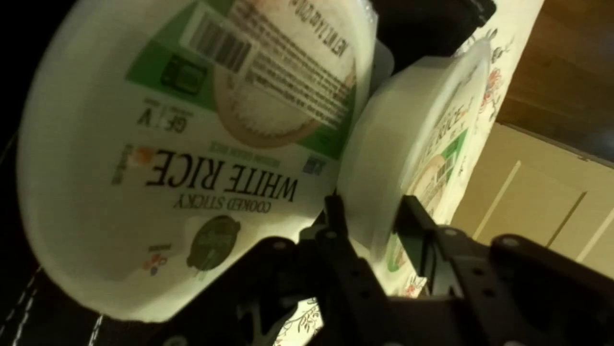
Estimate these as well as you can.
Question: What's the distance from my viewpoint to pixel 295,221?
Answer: 17.3 cm

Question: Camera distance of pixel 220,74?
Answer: 10.6 cm

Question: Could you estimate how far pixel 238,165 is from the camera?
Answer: 12.9 cm

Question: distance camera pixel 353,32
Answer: 13.6 cm

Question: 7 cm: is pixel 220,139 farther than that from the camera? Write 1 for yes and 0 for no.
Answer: 1

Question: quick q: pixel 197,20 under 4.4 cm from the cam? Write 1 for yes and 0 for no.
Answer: 0

